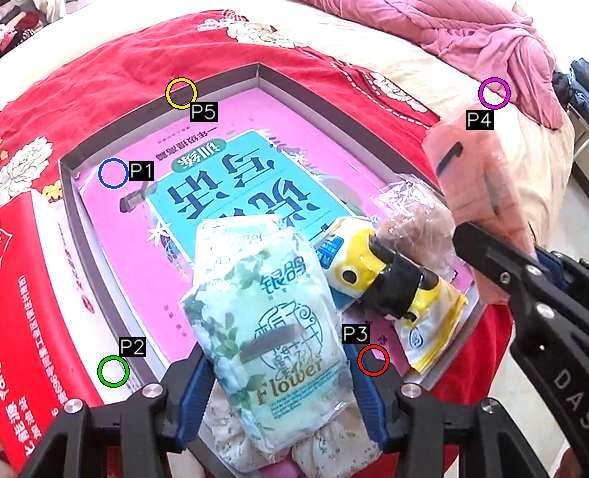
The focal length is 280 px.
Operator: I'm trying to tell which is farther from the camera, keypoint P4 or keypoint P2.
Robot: keypoint P4
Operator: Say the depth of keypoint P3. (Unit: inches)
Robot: 3.5
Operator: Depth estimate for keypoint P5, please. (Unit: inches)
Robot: 9.1
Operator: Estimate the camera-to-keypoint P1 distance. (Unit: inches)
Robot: 8.0
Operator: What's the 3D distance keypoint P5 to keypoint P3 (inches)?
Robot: 10.7
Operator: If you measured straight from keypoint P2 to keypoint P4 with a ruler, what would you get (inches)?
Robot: 27.6
